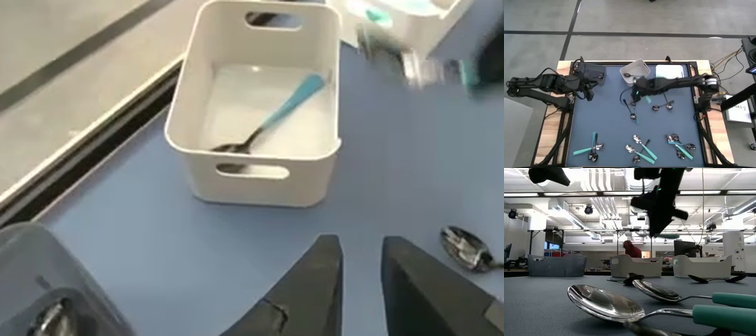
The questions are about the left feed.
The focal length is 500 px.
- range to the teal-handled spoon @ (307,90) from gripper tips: 0.43 m.
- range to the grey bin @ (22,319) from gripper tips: 0.37 m.
